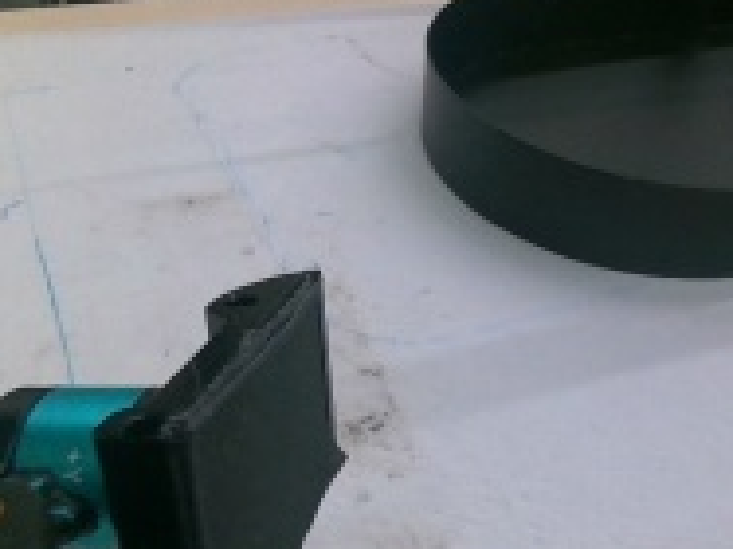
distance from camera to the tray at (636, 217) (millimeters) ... 220
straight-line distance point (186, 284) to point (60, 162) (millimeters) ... 74
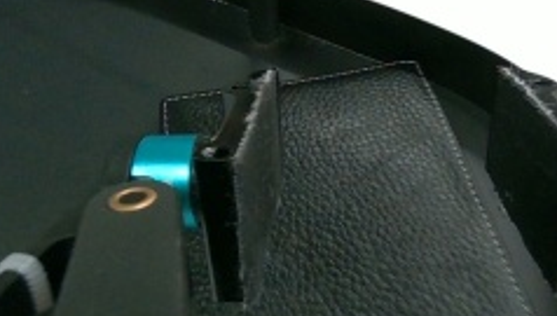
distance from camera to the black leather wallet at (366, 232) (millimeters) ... 151
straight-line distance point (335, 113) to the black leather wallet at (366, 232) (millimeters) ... 45
